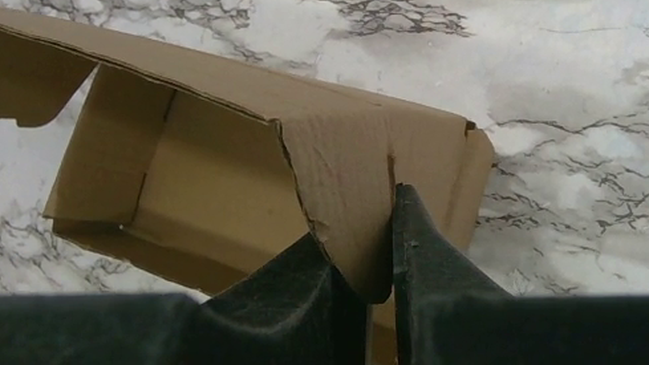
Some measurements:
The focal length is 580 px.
Exercise: find the lateral displacement from the fingertips to the box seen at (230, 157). 8.0 centimetres to the left
How far into the scene is the box, counting from the camera? around 28.1 centimetres
